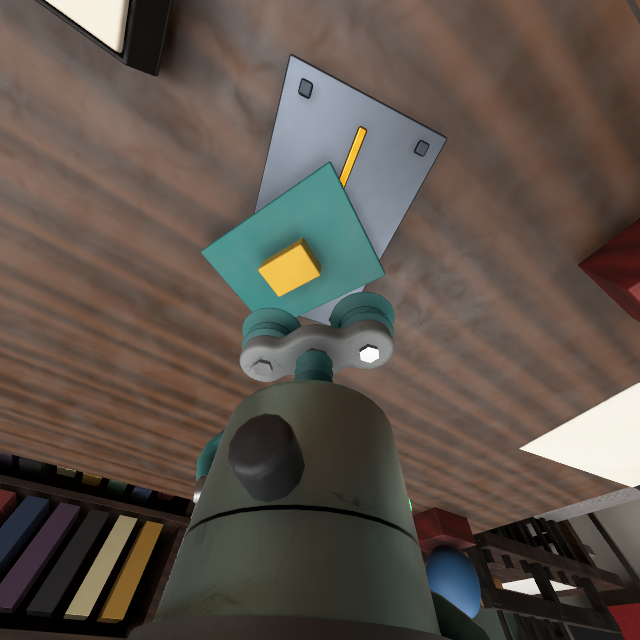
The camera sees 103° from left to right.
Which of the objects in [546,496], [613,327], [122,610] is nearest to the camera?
[613,327]

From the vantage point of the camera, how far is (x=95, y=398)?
17.54 inches

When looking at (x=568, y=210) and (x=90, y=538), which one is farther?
(x=90, y=538)

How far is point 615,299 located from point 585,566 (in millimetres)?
1768

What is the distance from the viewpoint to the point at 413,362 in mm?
377

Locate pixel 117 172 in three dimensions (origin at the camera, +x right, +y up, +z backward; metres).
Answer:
(-0.194, 0.142, -0.243)

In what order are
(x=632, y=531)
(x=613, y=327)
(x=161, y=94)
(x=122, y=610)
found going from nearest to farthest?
(x=161, y=94) < (x=613, y=327) < (x=122, y=610) < (x=632, y=531)

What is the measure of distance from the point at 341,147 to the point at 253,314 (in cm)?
17.8

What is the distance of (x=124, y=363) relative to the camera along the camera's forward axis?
39.3 centimetres

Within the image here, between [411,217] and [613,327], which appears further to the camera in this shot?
[613,327]

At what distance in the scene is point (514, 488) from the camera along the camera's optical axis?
60.7 centimetres

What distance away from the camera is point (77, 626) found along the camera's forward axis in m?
1.311

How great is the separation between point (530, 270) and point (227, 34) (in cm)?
36.2

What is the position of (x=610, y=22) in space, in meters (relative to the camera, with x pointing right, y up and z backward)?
(0.208, 0.213, -0.181)

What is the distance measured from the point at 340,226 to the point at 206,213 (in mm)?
141

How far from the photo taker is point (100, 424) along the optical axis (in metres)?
0.492

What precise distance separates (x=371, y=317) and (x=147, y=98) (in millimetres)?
267

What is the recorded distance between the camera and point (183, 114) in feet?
0.711

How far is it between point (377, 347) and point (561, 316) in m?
0.359

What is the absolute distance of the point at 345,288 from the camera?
27.6 cm

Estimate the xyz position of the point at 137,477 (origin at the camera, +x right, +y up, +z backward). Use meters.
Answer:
(-0.449, -0.387, -0.622)

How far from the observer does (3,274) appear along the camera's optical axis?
309mm

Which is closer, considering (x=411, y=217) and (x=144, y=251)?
(x=411, y=217)
